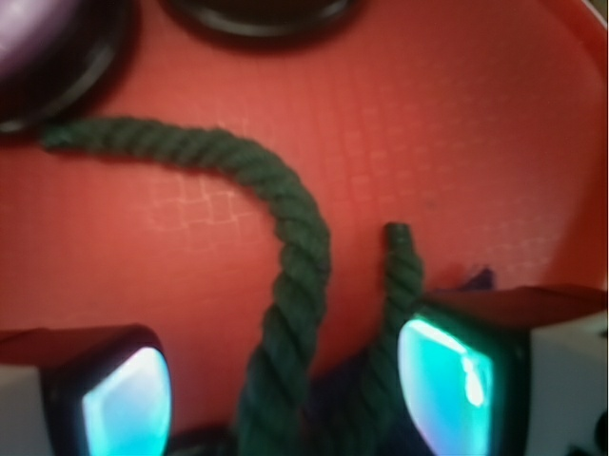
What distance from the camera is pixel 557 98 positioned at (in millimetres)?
121

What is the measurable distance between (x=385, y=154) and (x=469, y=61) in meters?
0.06

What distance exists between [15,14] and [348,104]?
10.7 cm

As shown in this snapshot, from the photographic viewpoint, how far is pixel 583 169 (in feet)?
0.39

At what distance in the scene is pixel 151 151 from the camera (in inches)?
3.93

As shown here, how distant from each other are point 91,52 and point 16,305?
0.09m

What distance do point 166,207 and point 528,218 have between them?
0.13 metres

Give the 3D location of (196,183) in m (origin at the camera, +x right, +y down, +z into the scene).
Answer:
(-0.031, -0.016, 0.105)

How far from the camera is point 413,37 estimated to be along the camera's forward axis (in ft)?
0.39

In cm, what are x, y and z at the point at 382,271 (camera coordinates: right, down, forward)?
(3.2, 1.3, 10.7)

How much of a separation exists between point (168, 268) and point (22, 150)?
6.7 cm

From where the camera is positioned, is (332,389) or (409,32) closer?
(332,389)

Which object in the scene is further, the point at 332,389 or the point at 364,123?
the point at 364,123

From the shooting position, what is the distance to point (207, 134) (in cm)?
9.9

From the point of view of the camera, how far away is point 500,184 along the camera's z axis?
4.51 inches

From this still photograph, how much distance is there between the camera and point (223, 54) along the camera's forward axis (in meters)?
0.11

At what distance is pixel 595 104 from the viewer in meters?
0.12

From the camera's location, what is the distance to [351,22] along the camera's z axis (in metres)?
0.12

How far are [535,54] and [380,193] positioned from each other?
0.322 feet

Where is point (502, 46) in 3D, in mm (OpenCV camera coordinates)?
(89, -78, 121)
